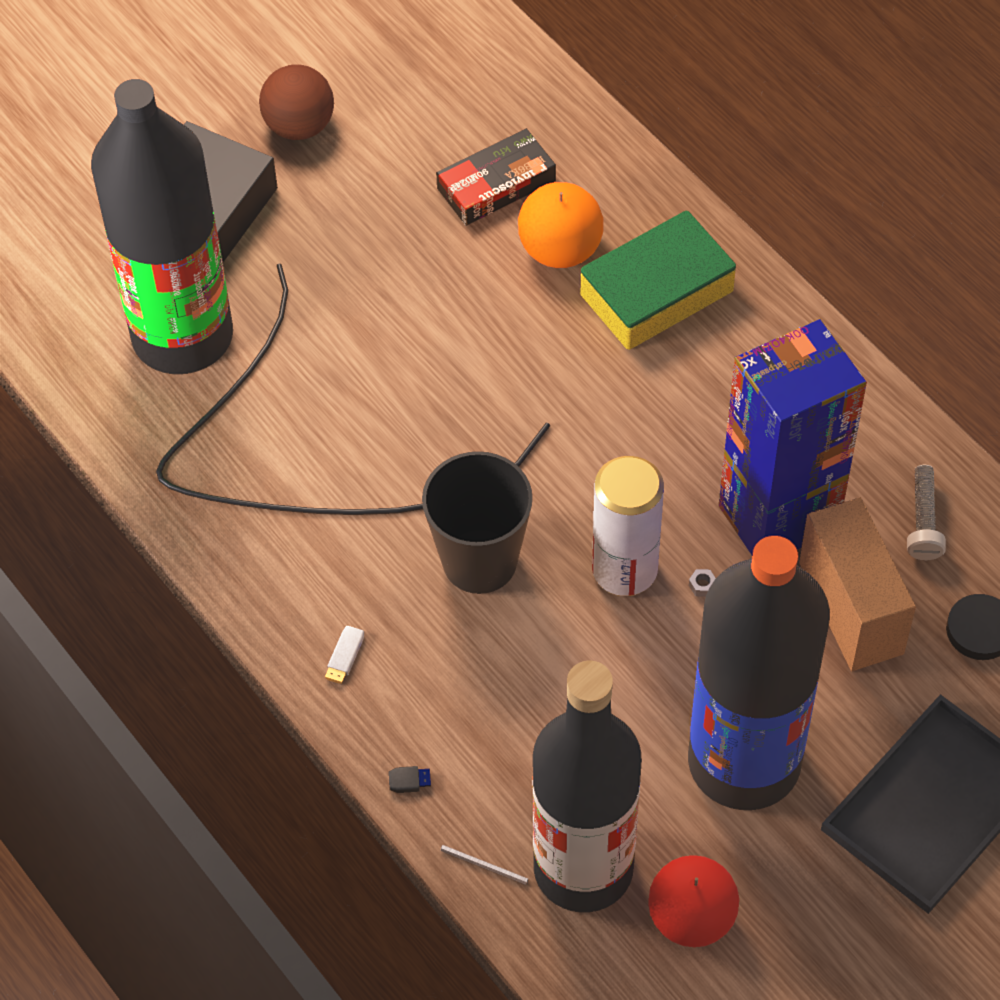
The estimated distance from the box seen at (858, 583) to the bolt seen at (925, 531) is 11 centimetres.
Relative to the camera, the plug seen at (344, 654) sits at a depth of 207 centimetres.
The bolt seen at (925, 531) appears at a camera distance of 210 centimetres.
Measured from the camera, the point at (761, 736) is 190 centimetres away.
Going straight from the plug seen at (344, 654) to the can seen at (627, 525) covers 25 centimetres.
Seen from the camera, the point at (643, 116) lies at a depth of 341 centimetres.
